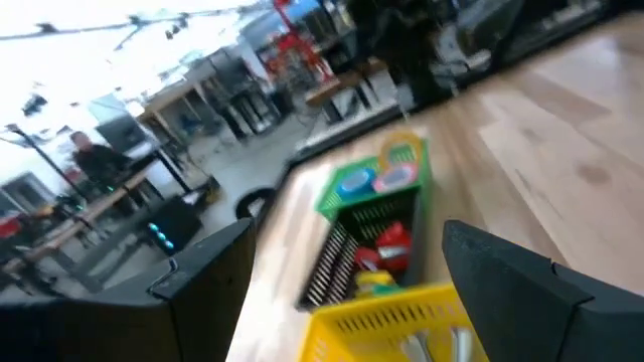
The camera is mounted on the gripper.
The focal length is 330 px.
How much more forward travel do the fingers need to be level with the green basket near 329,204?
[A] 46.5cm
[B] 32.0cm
B
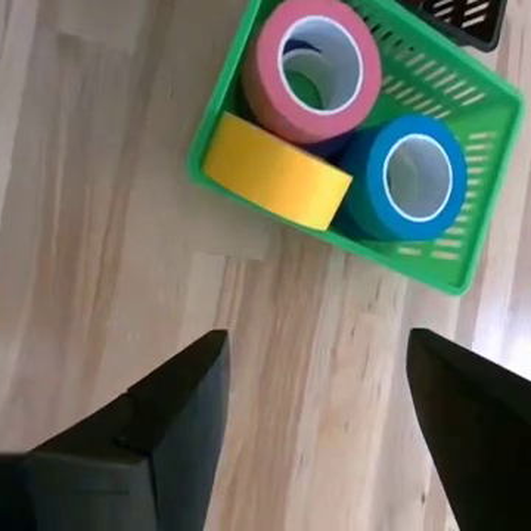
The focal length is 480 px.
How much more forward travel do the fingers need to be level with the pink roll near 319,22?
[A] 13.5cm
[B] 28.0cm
A
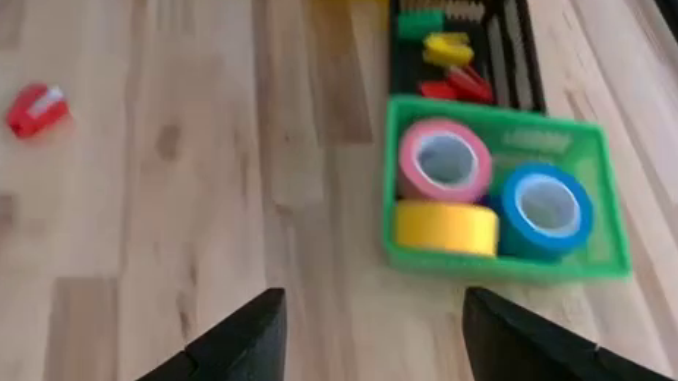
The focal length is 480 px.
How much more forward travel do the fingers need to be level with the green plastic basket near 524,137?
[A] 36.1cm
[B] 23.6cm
B
